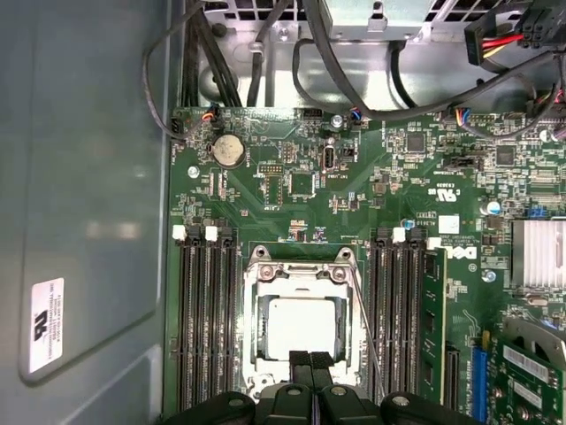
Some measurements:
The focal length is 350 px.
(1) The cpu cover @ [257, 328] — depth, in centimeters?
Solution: 22.8cm
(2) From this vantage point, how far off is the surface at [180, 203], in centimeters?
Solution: 23.4cm
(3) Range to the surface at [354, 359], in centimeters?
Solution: 22.6cm
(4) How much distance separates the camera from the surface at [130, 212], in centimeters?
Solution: 18.8cm
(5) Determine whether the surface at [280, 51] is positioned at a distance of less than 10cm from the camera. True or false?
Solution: False
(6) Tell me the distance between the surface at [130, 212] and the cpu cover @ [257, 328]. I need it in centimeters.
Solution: 10.8cm
